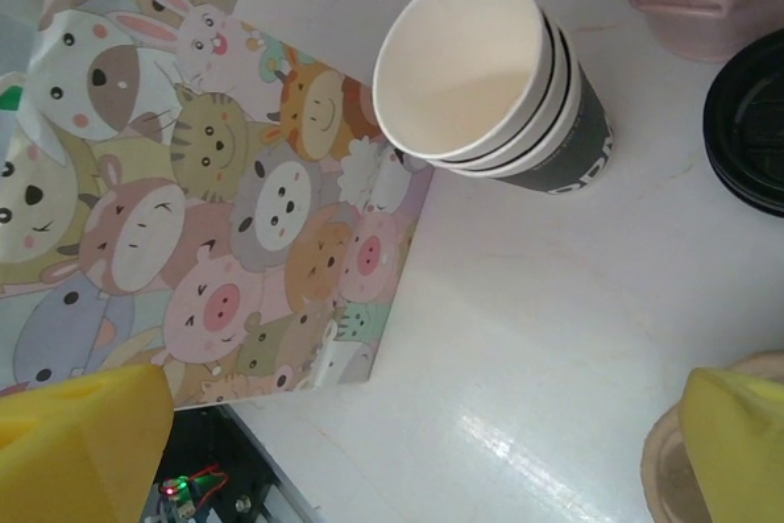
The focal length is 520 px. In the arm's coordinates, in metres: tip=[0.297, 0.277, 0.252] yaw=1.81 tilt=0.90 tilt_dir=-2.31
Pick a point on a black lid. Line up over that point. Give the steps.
Black lid: at (774, 104)
Where the gripper would land: (673, 356)
Offset right in the image ≈ 0.063 m
Offset up in the image ≈ 0.122 m
Image right, in the arm's axes = (cos(yaw), sin(yaw)) = (cos(1.81), sin(1.81)) = (-0.237, 0.972)
Image up, in the arm's axes = (-sin(yaw), cos(yaw)) = (-0.972, -0.237)
Move = offset right × image right + offset up × image up = 0.063 × (-0.237, 0.972) + 0.122 × (-0.972, -0.237) = (-0.134, 0.032) m
Goal = tip + move = (0.297, 0.277) + (-0.134, 0.032) = (0.163, 0.309) m
Distance to move = √((-0.134)² + 0.032²) = 0.138 m
Lined up before the move (within 0.02 m)? 0.138 ≥ 0.02, so no
